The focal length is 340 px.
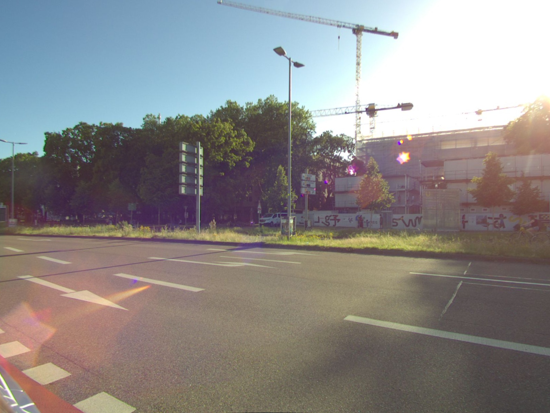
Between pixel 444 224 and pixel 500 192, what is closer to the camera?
pixel 500 192

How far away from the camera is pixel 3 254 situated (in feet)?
44.5

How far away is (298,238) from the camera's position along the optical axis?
1555cm

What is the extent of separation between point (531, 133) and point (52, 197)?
77719 millimetres

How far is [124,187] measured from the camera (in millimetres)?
58817

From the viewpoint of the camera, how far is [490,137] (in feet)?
244

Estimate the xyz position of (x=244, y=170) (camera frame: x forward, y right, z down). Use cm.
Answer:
(6356, -560, -655)

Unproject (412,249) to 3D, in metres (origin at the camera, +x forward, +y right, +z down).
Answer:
(11.30, 4.52, 1.37)

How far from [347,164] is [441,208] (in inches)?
1576

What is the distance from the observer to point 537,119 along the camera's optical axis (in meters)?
51.3

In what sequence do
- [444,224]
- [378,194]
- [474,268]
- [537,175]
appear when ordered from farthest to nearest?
1. [537,175]
2. [444,224]
3. [378,194]
4. [474,268]

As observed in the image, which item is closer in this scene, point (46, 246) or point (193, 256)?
point (193, 256)

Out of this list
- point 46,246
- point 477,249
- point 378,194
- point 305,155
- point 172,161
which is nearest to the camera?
point 477,249

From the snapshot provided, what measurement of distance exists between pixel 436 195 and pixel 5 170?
87519 mm

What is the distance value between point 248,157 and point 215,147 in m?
7.22

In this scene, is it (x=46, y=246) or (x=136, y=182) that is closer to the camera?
(x=46, y=246)

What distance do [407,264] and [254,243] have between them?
6.84 meters

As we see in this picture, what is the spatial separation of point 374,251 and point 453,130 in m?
77.8

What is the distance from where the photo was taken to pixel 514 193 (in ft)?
79.3

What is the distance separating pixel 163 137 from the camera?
240 feet

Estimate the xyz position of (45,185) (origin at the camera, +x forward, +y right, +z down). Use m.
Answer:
(62.30, -41.93, -3.69)

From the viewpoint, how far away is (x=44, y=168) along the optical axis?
62151 millimetres

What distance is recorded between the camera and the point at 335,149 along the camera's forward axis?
235 feet
